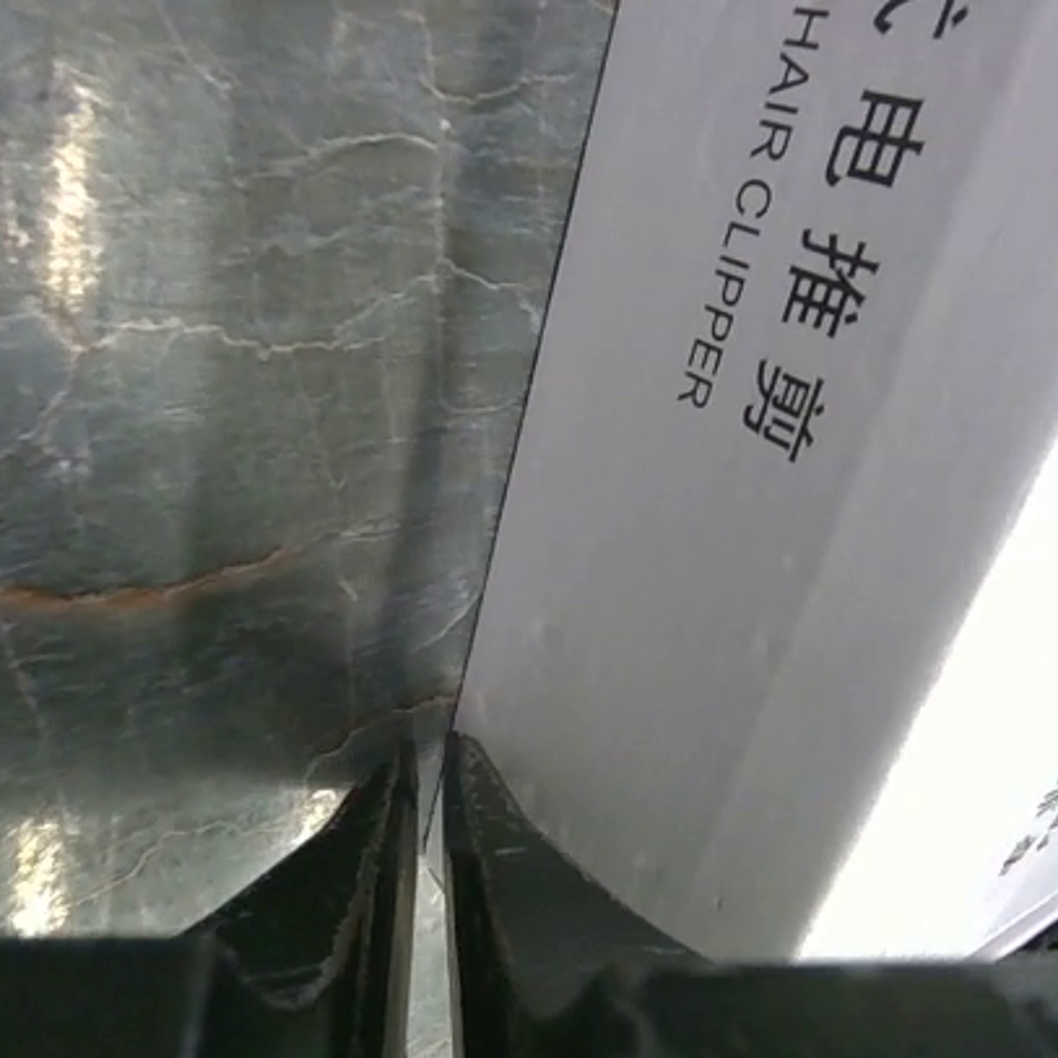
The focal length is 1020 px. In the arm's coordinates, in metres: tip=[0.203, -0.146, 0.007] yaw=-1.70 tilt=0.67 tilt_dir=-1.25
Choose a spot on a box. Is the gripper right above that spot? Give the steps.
Box: pixel (859, 651)
Going straight down, the gripper lands at: (413, 742)
Offset right in the picture ~ 0.018 m
Offset up in the picture ~ 0.041 m
Picture right, in the arm's axes = (cos(yaw), sin(yaw)) = (cos(-1.70), sin(-1.70)) = (-0.129, -0.992)
Picture up, in the arm's axes = (-sin(yaw), cos(yaw)) = (0.992, -0.129)
Move = offset right * picture right + offset up * picture up = 0.018 * (-0.129, -0.992) + 0.041 * (0.992, -0.129) = (0.038, -0.023) m
Target = tip + move = (0.203, -0.146) + (0.038, -0.023) = (0.241, -0.169) m
Length of the move = sqrt(0.038**2 + (-0.023)**2) = 0.044 m
Lined up (within 0.02 m)? 0.044 >= 0.02, so no
